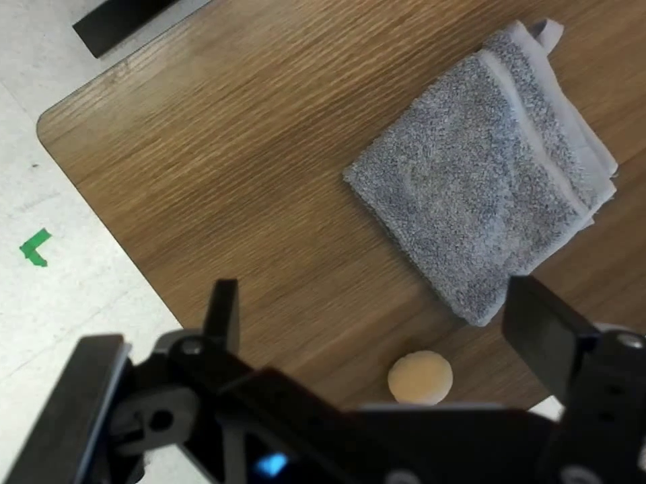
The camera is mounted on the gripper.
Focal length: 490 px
What's the range from the camera to the table at x=211, y=174? Report lengths in meters. Round it.
0.37
At what distance from the camera does the towel at x=473, y=181 appear? Report lengths in meters. Round it.
0.40
The surface at x=171, y=101 and the surface at x=220, y=357: which is further from the camera?
surface at x=171, y=101
What distance is the surface at x=179, y=208 from the camera at? Report lengths in meters. Round it.
0.38
Could you estimate how far the surface at x=499, y=448 is from the camera? Report lengths in meters. Round it.
0.09
camera to the surface at x=8, y=353 distance pls
Report lengths in meters. Round it.
1.08
Is the surface at x=110, y=140 in excess of 0.2 m from the lens?
yes
How far from the table at x=211, y=174 is the towel at x=473, y=181? Report lengths in meters. Round it.
0.21
